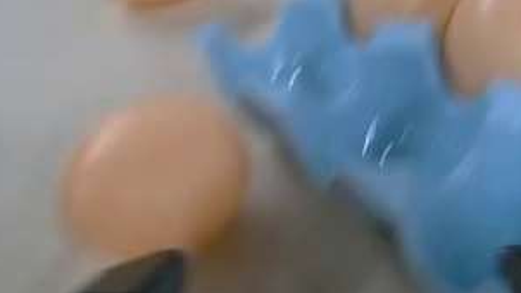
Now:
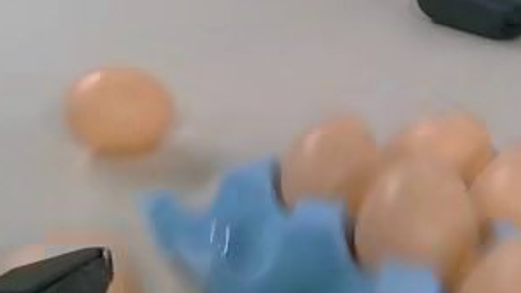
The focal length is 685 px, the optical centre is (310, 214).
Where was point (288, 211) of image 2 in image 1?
[366, 37]
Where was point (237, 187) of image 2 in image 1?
[301, 16]
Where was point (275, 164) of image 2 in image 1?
out of view
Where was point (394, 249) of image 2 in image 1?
[499, 65]
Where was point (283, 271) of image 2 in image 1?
[368, 103]
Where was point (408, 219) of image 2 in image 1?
[513, 29]
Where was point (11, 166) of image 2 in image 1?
[42, 25]
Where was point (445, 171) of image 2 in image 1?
out of view
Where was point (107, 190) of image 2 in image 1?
[151, 41]
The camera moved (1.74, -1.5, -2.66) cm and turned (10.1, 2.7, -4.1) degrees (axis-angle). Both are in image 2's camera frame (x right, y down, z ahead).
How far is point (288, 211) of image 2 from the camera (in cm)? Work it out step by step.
Same point in image 1: (366, 37)
Lens distortion: small
With the camera's turn undone = (366, 37) rotated by (-10.1, -2.7, 4.1) degrees = (340, 165)
Parallax in x = 340 - 288 = 52 px
Pixels from centre = 340 - 310 = 30 px
Depth = (focal length * move right - pixels from centre * move ahead) / parallax = (685 * 1.74 - 30 * (-2.66)) / 52 = (1191.9 - (-79.8)) / 52 = 1271.7 / 52 = 24.5 cm
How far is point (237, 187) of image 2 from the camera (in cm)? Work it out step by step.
Same point in image 1: (301, 16)
Lens distortion: small
With the camera's turn undone = (301, 16) rotated by (-10.1, -2.7, 4.1) degrees = (279, 140)
Parallax in y = 140 - 187 = -47 px
Pixels from centre = 140 - 214 = -74 px
Depth = (focal length * move down - pixels from centre * move ahead) / parallax = (685 * (-1.5) - (-74) * (-2.66)) / (-47) = (-1027.5 - 196.84) / (-47) = -1224.34 / (-47) = 26.0 cm
